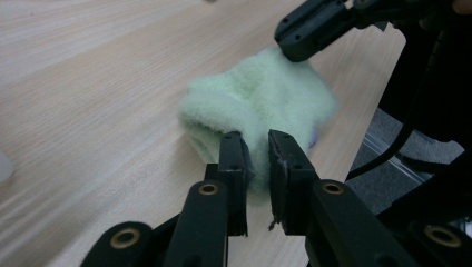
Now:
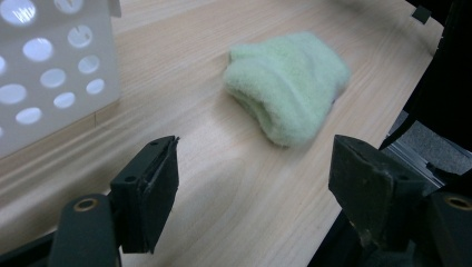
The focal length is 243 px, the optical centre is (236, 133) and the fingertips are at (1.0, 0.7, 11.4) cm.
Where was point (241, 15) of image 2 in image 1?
[184, 37]
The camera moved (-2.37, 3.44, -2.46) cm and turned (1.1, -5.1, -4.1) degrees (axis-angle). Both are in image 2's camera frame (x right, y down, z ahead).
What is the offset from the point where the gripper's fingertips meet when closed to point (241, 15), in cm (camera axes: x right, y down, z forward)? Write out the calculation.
In image 1: (184, 37)
Lens distortion: small
With the camera's turn undone = (184, 37) rotated by (-1.1, 5.1, 4.1) degrees = (213, 41)
Shift in x = 213 − 241 = -28 px
Pixels from centre = 213 − 236 = -23 px
Depth = (focal length × move right − pixels from centre × move ahead) ÷ shift = (243 × (-2.37) − (-23) × (-2.46)) ÷ (-28) = (-575.91 − 56.58) ÷ (-28) = -632.49 ÷ (-28) = 22.6 cm
Right of the camera ≈ 0.5 cm
Down from the camera ≈ -11.2 cm
Offset = (right, down, depth) − fingertips = (0.5, -11.2, 22.6) − (1.0, 0.7, 11.4) = (-0.5, -11.9, 11.2) cm
Between the fingers? no
